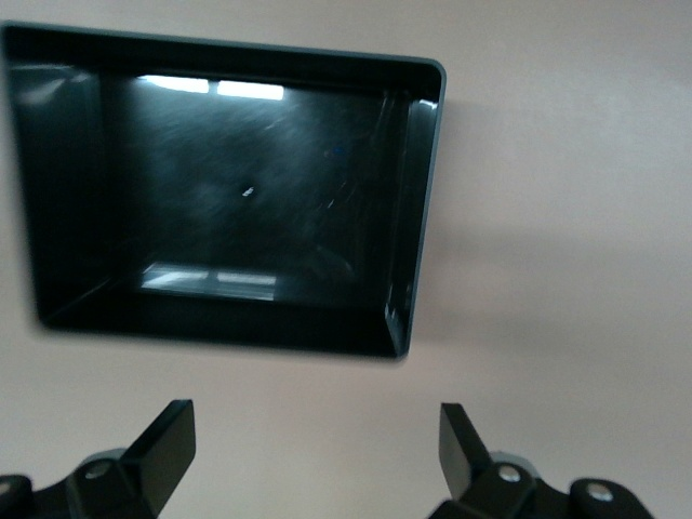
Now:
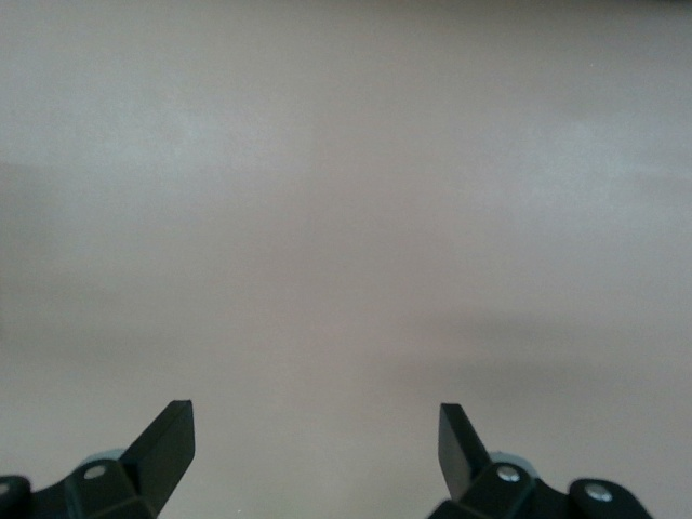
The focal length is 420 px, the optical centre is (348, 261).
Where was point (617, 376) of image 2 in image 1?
[675, 426]
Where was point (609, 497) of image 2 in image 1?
on the gripper
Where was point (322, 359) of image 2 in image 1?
[306, 389]
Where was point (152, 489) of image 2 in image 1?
on the gripper
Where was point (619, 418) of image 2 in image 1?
[668, 473]
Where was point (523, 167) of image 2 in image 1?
[594, 155]
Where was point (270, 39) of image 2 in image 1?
out of view
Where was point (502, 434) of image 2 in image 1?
hidden
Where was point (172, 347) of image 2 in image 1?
[118, 366]
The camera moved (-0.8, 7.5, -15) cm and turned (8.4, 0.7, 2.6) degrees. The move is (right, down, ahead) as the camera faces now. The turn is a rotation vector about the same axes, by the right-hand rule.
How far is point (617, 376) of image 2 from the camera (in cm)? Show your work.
Same point in image 1: (675, 426)
Lens distortion: small
Corrected for the turn = (675, 426) rotated by (-8.4, -0.7, -2.6) degrees = (698, 483)
Shift in y = 483 - 376 = 107 px
Pixels from centre = 483 - 261 = 222 px
Depth = (focal length * move down - pixels from centre * move ahead) / shift = (420 * 7.5 - 222 * (-15)) / 107 = (3150 - (-3330)) / 107 = 6480 / 107 = 60.6 cm
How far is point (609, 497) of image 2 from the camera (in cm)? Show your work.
Same point in image 1: it moves with the camera, so can't triangulate
Depth by eye ≈ 9.3 cm
